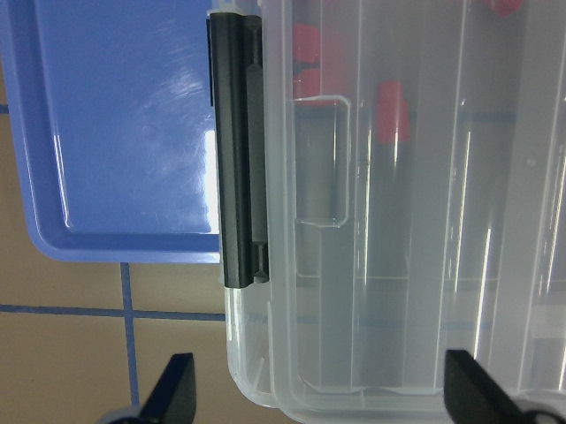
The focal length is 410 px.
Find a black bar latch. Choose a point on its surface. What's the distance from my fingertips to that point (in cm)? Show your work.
Where the fingertips would meet: at (317, 360), depth ≈ 16.0 cm
Black bar latch: at (234, 34), depth ≈ 24.3 cm
Forward = object depth - fingertip depth = 24.3 - 16.0 = 8.3 cm
Right of the fingertips ≈ -4.2 cm
Down from the fingertips ≈ -16.3 cm
Straight-line distance = √(forward² + right² + down²) = √(8.3² + (-4.2)² + (-16.3)²) = 18.8 cm
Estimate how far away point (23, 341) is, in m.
0.507
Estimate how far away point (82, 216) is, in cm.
45.8
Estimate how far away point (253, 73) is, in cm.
25.4
